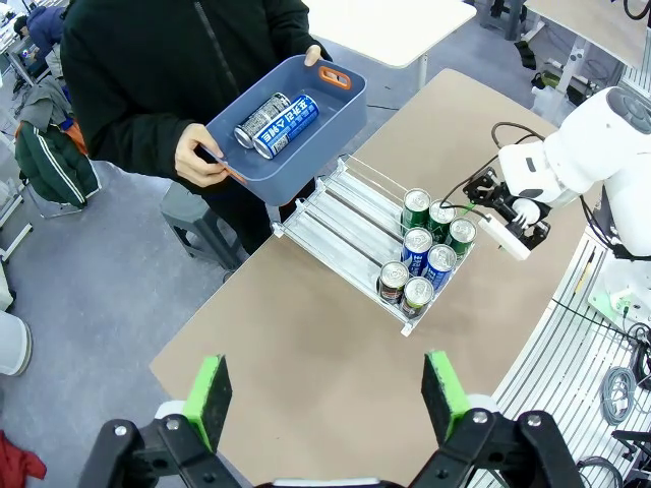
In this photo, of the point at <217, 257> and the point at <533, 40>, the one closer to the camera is the point at <217, 257>.
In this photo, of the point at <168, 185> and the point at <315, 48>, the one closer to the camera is the point at <315, 48>.
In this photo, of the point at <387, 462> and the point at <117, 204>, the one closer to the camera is the point at <387, 462>.
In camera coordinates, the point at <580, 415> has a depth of 69 cm.
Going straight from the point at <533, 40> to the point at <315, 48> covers 287 cm.
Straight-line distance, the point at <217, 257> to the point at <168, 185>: 66 cm.
